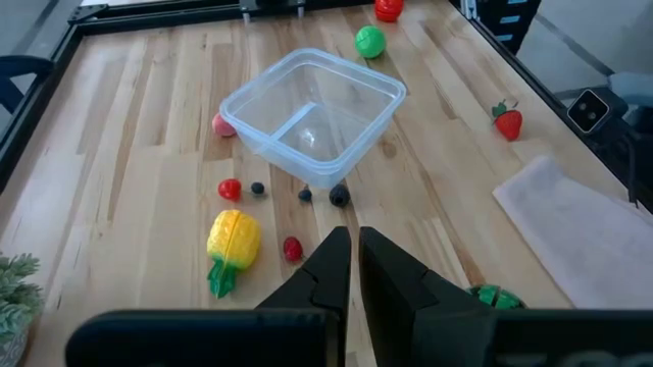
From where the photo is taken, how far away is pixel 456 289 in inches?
2.60

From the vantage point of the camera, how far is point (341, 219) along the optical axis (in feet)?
1.193

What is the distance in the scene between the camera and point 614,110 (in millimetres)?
398

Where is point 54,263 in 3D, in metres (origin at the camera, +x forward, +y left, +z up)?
(0.337, 0.282, -0.079)

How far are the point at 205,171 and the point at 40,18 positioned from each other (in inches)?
22.07

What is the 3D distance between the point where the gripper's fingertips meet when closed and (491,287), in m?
0.209

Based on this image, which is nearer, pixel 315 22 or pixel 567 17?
pixel 315 22

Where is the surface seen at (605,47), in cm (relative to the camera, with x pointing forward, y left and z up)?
(205.5, -173.9, 87.6)

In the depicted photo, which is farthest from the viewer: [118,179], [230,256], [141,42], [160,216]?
[141,42]

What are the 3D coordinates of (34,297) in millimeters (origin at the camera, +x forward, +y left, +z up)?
(257, 231, -87)

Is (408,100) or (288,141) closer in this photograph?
(288,141)

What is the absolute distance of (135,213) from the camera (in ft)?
1.224

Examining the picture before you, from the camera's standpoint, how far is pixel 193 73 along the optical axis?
21.24 inches

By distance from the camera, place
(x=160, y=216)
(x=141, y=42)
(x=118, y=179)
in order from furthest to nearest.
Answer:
(x=141, y=42) > (x=118, y=179) > (x=160, y=216)

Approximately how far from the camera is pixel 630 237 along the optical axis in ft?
1.080

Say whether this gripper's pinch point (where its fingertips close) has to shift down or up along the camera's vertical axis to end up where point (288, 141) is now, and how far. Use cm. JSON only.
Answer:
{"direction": "up", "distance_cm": 7.9}

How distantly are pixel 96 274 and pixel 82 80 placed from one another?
37.6 cm

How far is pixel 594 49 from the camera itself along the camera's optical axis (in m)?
2.101

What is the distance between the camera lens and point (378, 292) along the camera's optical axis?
0.080m

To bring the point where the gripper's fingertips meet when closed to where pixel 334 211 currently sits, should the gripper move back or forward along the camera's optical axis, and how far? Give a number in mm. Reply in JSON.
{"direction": "forward", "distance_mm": 261}

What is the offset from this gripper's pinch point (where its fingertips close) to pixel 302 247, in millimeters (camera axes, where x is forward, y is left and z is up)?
(229, 37, -43)

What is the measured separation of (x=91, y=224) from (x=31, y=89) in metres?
0.305

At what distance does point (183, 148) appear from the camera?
0.435 meters

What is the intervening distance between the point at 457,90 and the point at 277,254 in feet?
1.205

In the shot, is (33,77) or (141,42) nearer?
(33,77)

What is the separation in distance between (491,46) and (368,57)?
222 mm
